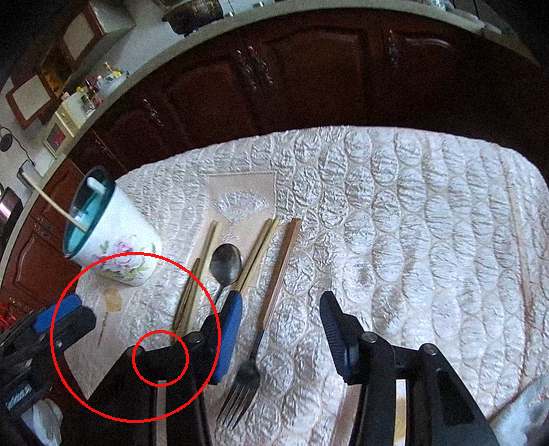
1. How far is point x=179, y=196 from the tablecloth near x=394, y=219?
About 28.0 cm
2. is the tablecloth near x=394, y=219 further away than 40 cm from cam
No
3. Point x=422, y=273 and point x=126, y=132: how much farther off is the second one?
About 49.3 cm
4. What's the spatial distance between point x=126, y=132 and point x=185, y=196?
About 75.4 cm
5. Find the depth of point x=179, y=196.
About 28.3 cm
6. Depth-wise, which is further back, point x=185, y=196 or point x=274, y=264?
Point x=185, y=196
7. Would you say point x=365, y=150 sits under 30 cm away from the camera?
Yes
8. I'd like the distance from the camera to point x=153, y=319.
About 20.8 cm
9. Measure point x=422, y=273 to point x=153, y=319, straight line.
About 28.6 cm
